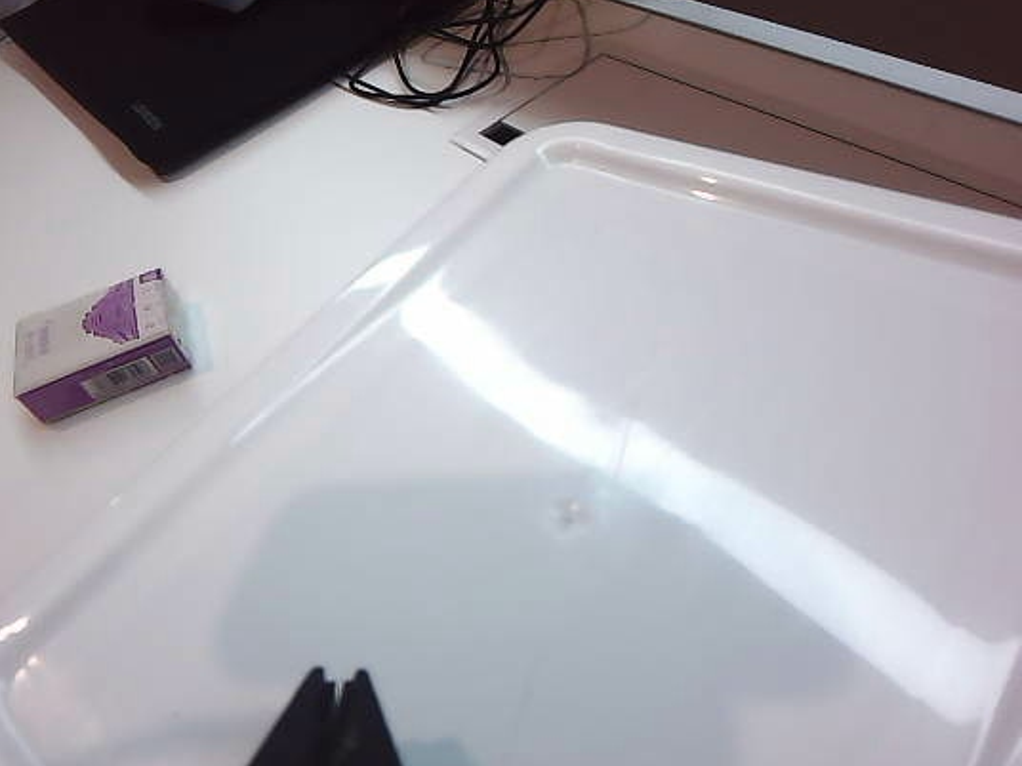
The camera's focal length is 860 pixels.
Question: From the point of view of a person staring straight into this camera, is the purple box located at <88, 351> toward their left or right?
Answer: right

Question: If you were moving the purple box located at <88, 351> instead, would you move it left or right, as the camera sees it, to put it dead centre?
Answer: right

